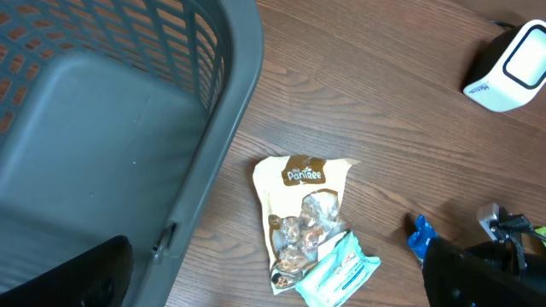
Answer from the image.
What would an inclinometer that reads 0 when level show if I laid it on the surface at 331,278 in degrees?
10
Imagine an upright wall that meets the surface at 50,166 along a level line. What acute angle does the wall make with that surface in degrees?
88
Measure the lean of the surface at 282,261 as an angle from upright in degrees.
74
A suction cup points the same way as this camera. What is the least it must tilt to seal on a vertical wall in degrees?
81
